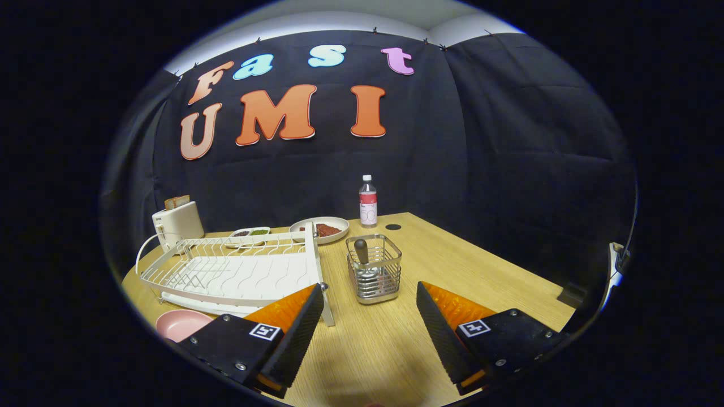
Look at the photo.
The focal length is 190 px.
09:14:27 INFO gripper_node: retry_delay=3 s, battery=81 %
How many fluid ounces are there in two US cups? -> Two US cups hold 16 US fluid ounces.
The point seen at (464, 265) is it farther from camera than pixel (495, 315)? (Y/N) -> Y
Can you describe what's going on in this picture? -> A fisheye view shows two dark gripper fingers with orange parts and square markers reaching over a light wooden table. On the table are a white dish rack, a metal wire basket, a bottle, a pink bowl and a few other kitchen items. Behind it hangs a black curtain with colourful letters spelling "Fast UMI".
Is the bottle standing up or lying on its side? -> The bottle is standing upright.
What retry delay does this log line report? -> The log line reports a retry delay of 3 seconds.
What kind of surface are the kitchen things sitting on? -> They are sitting on a light wooden tabletop.
